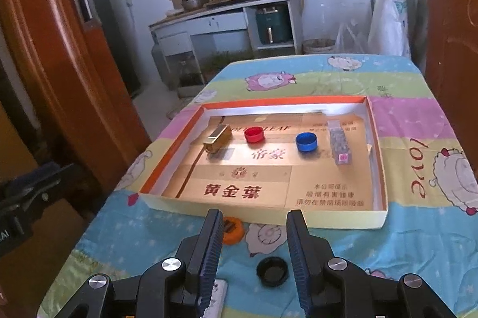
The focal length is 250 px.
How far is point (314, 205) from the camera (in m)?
0.277
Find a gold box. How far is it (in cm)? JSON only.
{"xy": [217, 137], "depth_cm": 38.7}
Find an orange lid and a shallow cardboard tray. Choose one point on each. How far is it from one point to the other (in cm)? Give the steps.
Orange lid: pixel (232, 229), depth ≈ 26.4 cm
Shallow cardboard tray: pixel (377, 166), depth ≈ 27.7 cm
Difference across the image ≈ 18.5 cm
Depth difference = 27.7 − 26.4 = 1.3 cm
Distance = √(difference across the image² + depth difference²) = √(18.5² + 1.3²) = 18.5 cm
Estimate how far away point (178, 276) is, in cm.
7.4
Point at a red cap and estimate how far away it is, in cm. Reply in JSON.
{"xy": [254, 134], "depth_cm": 40.2}
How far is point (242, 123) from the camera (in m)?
0.444
